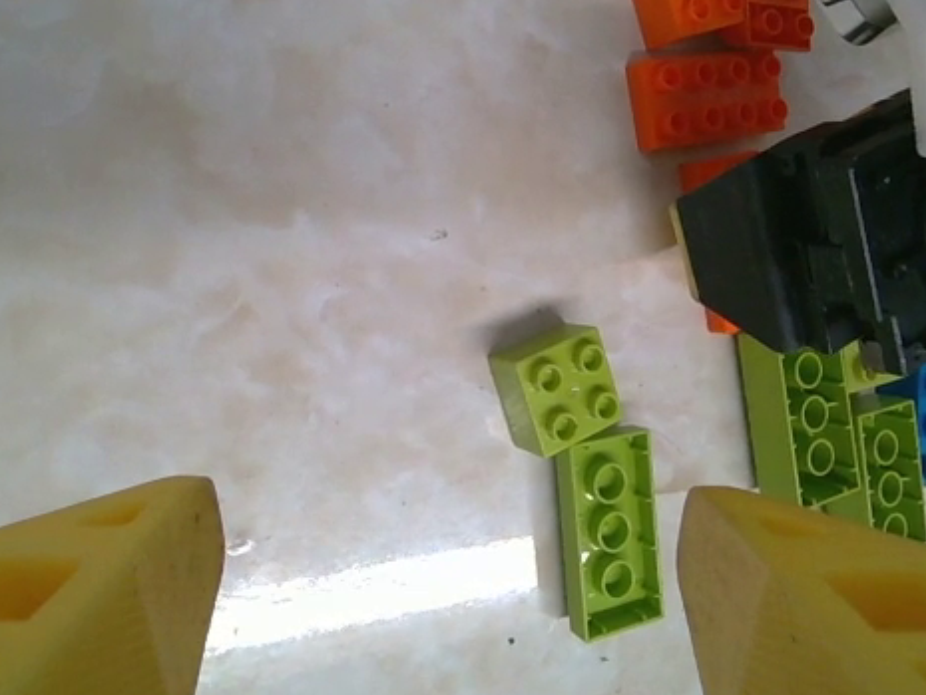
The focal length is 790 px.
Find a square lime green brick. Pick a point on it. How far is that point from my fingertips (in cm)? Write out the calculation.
Where the fingertips would meet: pixel (453, 519), depth ≈ 9.4 cm
Square lime green brick: pixel (556, 391), depth ≈ 23.7 cm
Ahead = object depth - fingertip depth = 23.7 - 9.4 = 14.3 cm
Right of the fingertips ≈ 3.2 cm
Down from the fingertips ≈ 1.3 cm
Straight-line distance = sqrt(ahead^2 + right^2 + down^2) = sqrt(14.3^2 + 3.2^2 + 1.3^2) = 14.7 cm
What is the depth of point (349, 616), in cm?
23.1
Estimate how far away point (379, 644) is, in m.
0.234
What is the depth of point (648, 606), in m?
0.261
